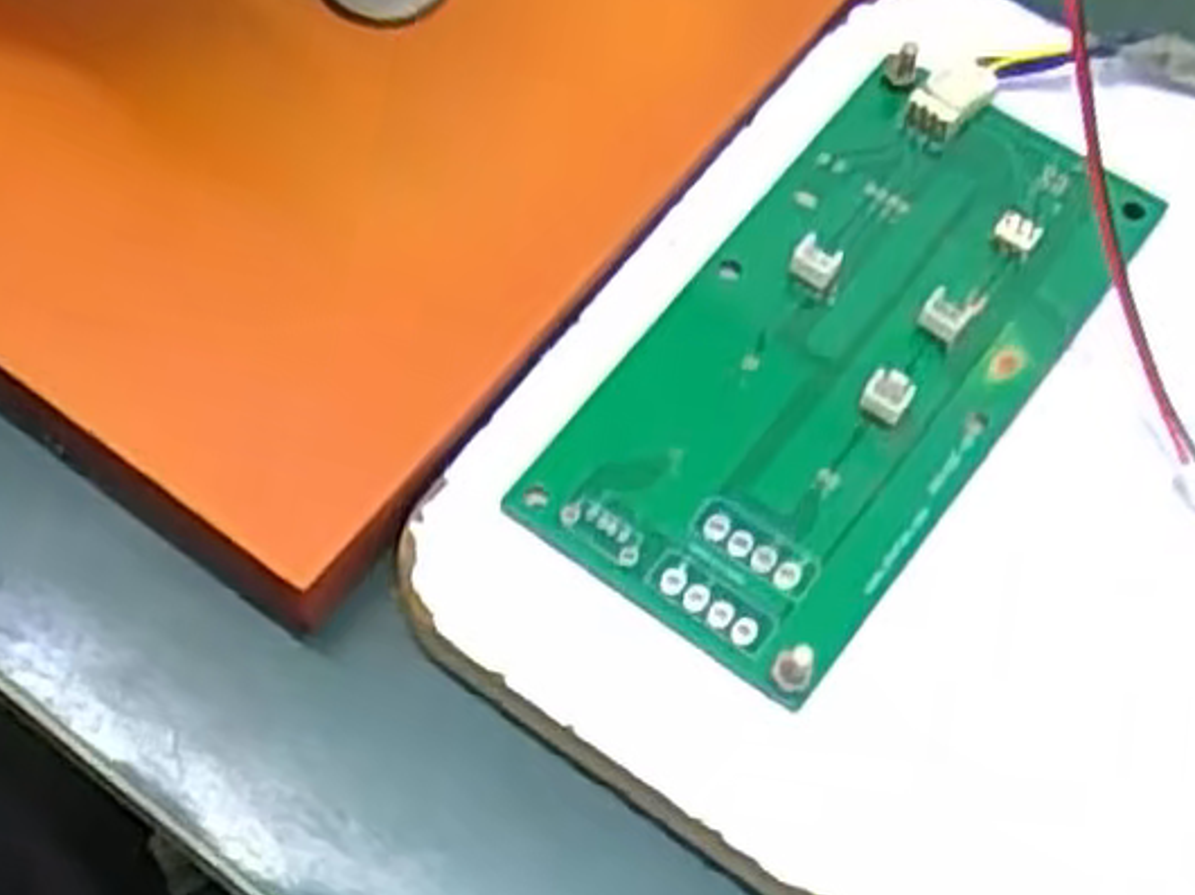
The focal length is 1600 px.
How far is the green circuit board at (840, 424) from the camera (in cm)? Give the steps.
Opposite edges: (1012, 117), (646, 613)
Actual size ~ 11.7 cm
Size in pixels = sqrt((1012 - 646)**2 + (613 - 117)**2) = 616 px
Depth = focal length * actual size / size in pixels = 1600 * 11.7 / 616 = 30.4 cm
